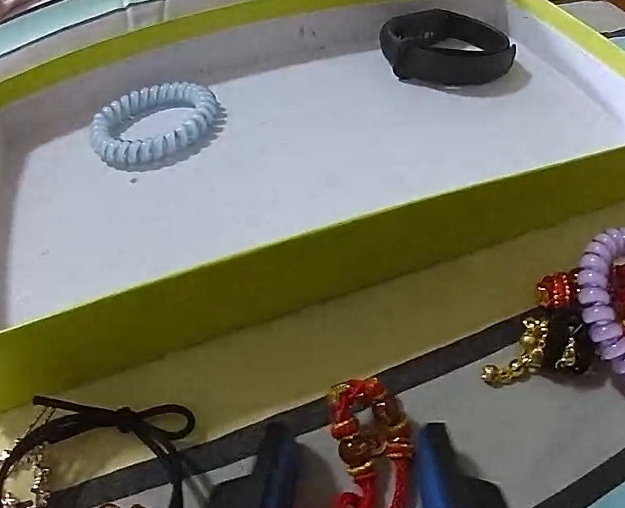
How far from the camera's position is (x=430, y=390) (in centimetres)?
13.2

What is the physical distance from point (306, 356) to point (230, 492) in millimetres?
57

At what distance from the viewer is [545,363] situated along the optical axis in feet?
0.432

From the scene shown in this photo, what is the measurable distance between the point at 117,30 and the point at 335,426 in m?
0.282

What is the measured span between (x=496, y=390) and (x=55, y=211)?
16.6 cm

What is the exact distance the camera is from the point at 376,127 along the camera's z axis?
0.203m

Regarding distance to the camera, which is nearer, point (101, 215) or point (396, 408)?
point (396, 408)

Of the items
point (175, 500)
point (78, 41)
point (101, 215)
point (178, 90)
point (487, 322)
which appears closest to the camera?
point (175, 500)

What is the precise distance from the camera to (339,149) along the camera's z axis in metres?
0.195

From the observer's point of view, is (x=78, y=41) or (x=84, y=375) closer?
(x=84, y=375)

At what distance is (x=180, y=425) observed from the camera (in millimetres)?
128

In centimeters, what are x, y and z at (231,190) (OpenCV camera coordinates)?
(-2.9, -2.3, 18.2)

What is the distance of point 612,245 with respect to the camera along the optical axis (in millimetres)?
134

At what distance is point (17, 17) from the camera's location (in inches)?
13.02

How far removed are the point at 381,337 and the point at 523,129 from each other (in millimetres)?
119

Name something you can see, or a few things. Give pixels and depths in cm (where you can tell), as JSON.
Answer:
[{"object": "gold-and-black trinket", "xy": [542, 346], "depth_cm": 13.0}, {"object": "light-blue coil band", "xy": [156, 115]}, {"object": "lime-green box", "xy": [282, 288], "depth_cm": 13.7}, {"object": "black wristband", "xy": [446, 47]}, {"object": "black cord", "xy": [111, 423]}, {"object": "red cord bracelet", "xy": [366, 490]}]

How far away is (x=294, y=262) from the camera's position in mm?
130

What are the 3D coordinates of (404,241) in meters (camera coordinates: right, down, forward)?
(0.025, -0.004, 0.141)
